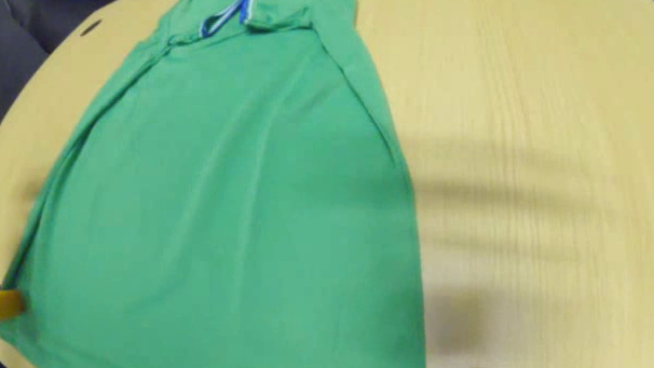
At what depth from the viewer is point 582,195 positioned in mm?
154

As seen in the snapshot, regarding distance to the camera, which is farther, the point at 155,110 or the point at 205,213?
the point at 155,110

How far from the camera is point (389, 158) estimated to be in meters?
0.191

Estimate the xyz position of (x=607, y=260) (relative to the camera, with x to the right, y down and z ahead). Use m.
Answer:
(0.143, 0.039, 0.132)

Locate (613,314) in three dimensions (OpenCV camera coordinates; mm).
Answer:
(142, 69, 117)

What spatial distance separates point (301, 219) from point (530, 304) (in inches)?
5.00

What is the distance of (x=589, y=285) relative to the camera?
5.09 inches

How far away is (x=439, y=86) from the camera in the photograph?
0.697 feet

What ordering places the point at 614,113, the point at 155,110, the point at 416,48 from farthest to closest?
1. the point at 155,110
2. the point at 416,48
3. the point at 614,113

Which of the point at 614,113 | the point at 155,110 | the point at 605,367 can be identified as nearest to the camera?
the point at 605,367

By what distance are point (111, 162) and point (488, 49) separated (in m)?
0.308

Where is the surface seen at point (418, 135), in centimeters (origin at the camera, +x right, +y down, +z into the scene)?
(5.1, -3.3, 19.5)

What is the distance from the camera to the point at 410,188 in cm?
17.9

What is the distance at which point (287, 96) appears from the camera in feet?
0.764

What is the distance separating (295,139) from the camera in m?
0.211

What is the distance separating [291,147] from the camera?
0.209 metres

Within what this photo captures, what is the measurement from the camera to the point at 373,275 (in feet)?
0.524

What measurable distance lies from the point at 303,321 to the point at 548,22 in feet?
1.099

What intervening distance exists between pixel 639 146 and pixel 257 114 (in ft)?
0.842

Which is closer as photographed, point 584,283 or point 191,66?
point 584,283

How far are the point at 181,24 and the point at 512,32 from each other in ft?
1.074

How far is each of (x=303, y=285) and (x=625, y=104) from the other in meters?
0.259
